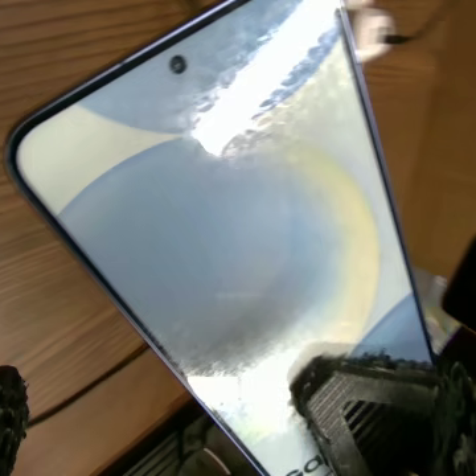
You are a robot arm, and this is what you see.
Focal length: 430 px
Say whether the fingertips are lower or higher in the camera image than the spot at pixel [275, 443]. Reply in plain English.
In the camera image, the fingertips appear higher than the spot at pixel [275, 443].
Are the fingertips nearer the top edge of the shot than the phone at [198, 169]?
No.
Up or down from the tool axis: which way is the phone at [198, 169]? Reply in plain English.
For pointing at the phone at [198, 169], the required vertical shift in gripper coordinates is up.
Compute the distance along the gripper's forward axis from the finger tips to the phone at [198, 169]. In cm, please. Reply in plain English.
For the fingertips to be even with the phone at [198, 169], the arm must advance 2 cm.
